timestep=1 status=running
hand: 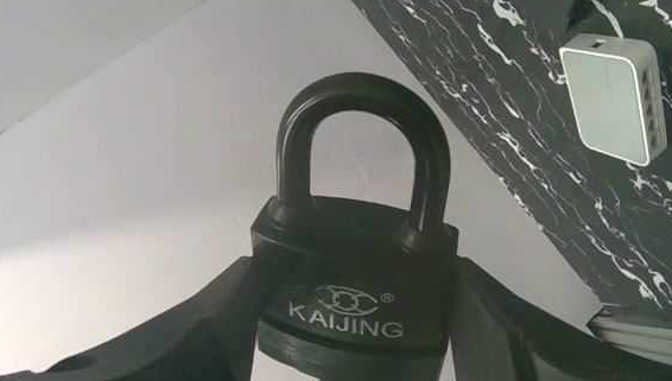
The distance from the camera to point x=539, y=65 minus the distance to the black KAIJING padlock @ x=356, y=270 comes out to 0.343 metres.
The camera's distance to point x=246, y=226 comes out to 0.744 metres.
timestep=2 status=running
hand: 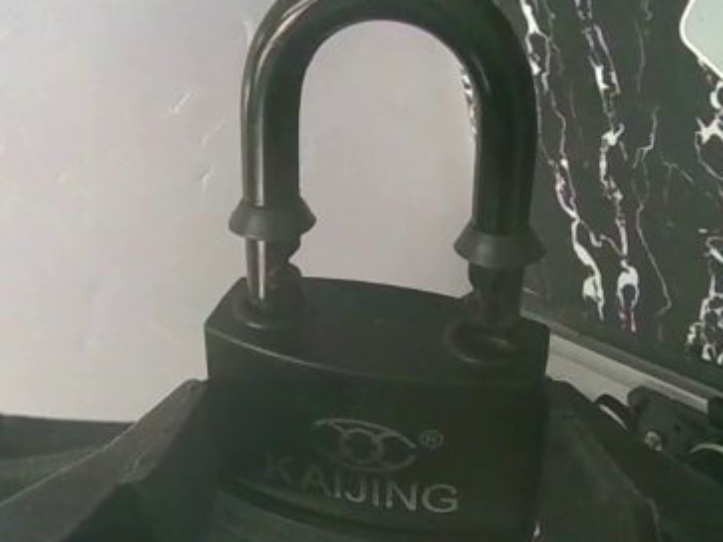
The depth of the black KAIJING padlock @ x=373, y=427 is 0.129 metres.
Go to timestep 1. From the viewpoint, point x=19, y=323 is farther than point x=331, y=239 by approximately 0.567 metres.
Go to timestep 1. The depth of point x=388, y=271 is 0.133 metres.
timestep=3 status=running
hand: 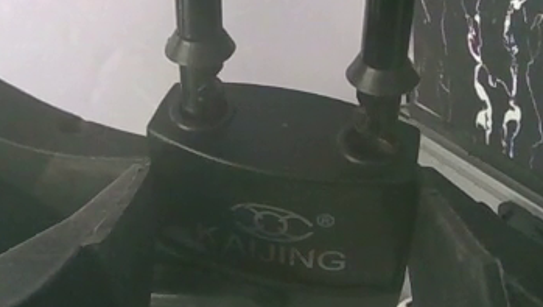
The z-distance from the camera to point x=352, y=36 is 0.763 metres.
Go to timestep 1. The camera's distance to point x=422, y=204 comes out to 0.131 metres.
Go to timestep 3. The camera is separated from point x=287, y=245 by 0.134 metres.
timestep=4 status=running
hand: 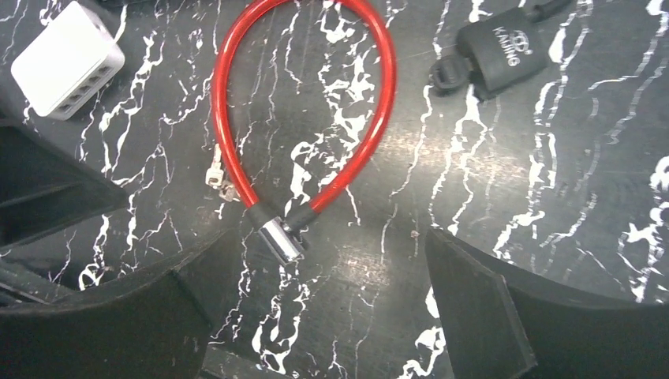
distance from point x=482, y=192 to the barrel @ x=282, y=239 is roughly 0.173 metres
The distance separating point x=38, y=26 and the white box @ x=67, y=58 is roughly 0.081 metres.
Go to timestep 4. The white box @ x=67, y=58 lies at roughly 0.336 metres from the camera.
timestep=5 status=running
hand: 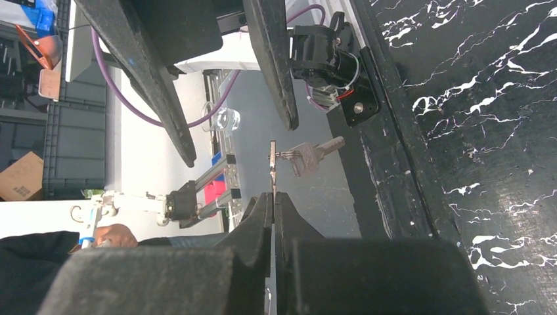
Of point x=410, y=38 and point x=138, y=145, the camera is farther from point x=138, y=145.
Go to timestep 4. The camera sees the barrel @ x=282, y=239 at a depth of 0.295 metres.
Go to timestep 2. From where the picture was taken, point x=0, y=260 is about 0.623 metres away.
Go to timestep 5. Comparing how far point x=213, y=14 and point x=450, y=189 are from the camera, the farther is point x=450, y=189.
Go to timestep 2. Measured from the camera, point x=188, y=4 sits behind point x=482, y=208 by 0.520 metres.
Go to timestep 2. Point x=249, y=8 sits 0.664 metres from the camera.
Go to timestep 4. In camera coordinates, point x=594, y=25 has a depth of 0.265 metres.
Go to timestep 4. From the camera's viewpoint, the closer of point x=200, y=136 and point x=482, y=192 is point x=482, y=192.
